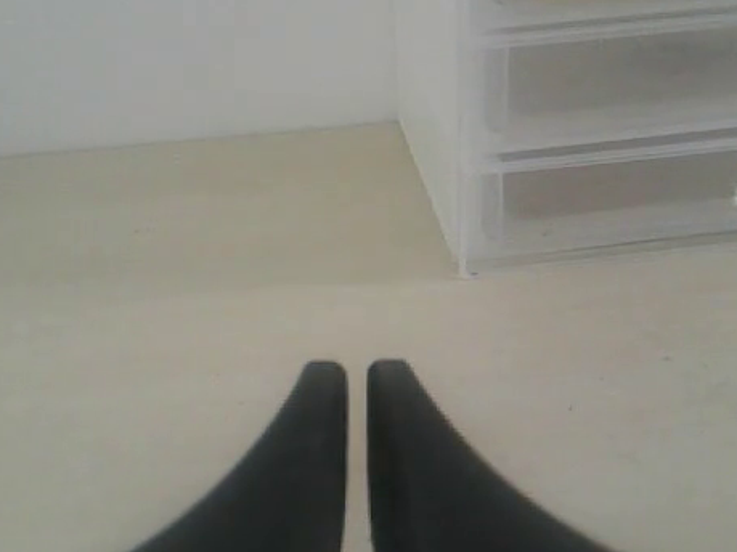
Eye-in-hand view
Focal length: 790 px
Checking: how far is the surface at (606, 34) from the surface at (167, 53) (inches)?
14.6in
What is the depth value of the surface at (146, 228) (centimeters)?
55.3cm
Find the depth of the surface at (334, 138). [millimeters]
667mm
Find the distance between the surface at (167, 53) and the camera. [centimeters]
63.8cm
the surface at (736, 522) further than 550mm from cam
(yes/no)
no
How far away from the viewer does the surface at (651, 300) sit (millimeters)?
457mm
